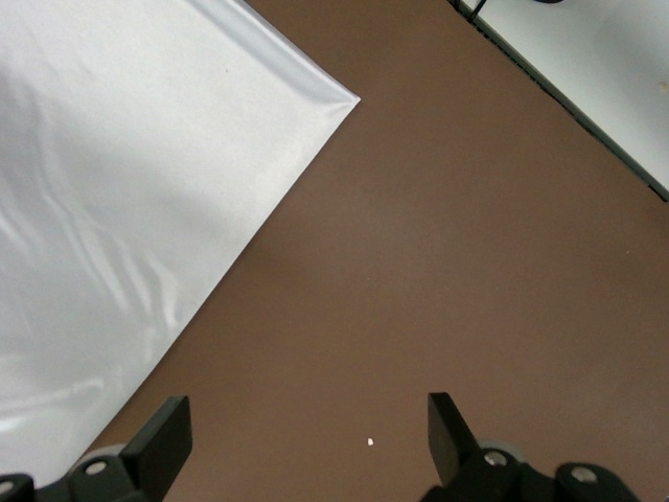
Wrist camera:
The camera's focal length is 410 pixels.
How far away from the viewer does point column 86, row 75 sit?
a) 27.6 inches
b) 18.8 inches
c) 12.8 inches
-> b) 18.8 inches
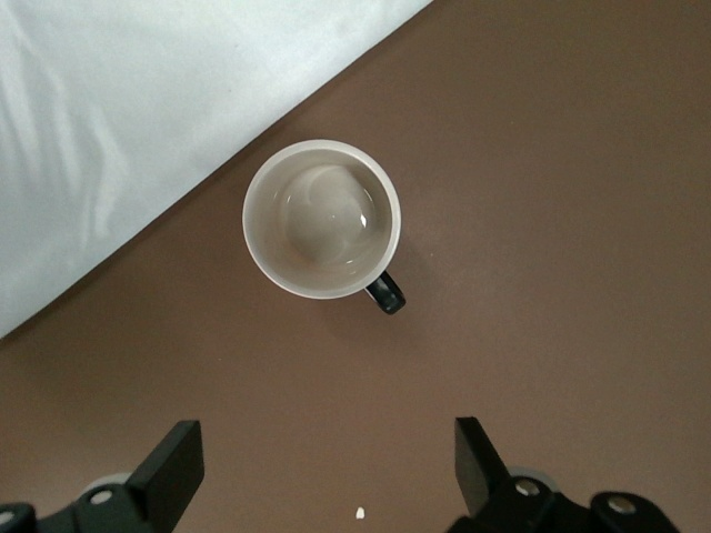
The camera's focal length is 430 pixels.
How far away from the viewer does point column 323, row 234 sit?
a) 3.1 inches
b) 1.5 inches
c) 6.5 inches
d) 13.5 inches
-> d) 13.5 inches
